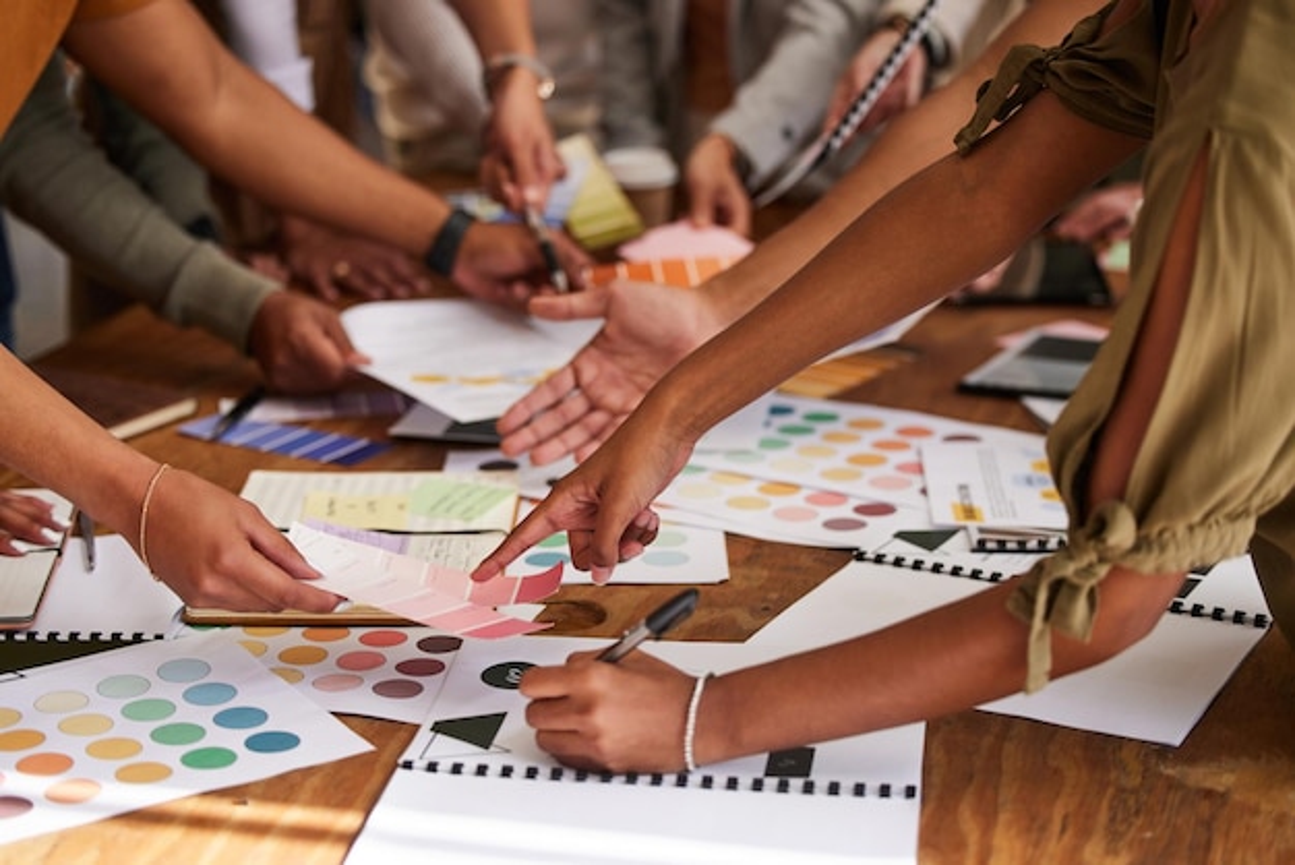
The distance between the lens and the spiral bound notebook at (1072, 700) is 1.65 m.
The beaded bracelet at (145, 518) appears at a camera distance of 1.68 m.
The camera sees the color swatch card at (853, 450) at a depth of 2.10 m.
